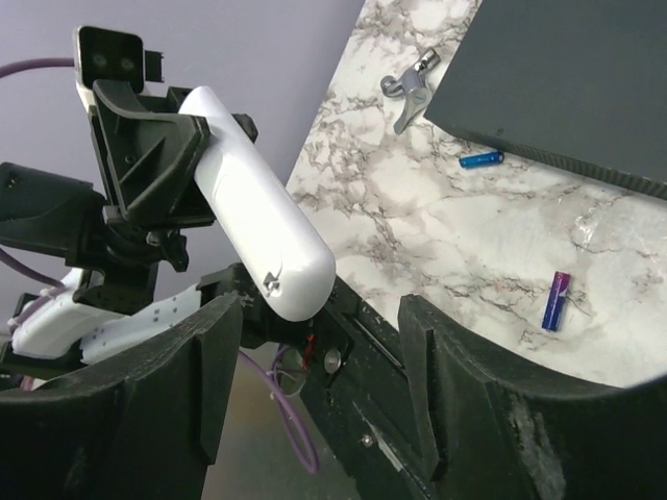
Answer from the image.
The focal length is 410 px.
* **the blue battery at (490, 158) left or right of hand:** right
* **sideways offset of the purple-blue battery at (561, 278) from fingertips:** right: 17.0 centimetres
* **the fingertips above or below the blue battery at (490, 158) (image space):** below
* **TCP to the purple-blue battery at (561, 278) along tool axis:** 9.3 centimetres
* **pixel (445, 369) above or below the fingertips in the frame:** below
